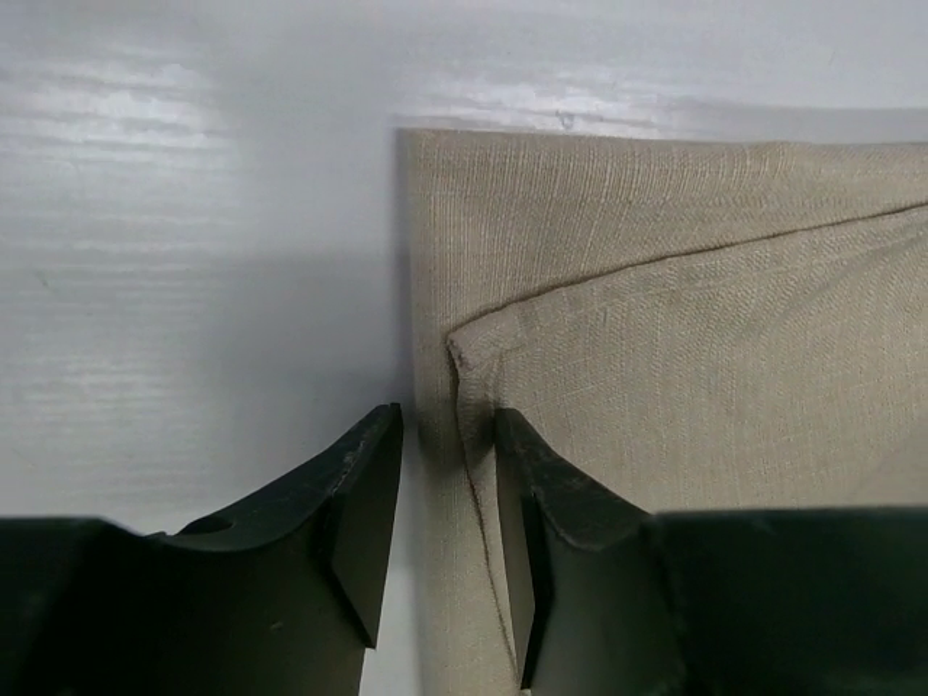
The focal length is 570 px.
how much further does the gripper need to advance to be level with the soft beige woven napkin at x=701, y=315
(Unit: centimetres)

I'd say 2.7 centimetres.

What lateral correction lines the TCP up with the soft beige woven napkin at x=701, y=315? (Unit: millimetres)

Approximately 72 millimetres to the right.

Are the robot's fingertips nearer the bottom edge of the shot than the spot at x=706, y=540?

No.

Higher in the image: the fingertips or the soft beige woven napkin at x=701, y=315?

In the image, the soft beige woven napkin at x=701, y=315 appears higher than the fingertips.

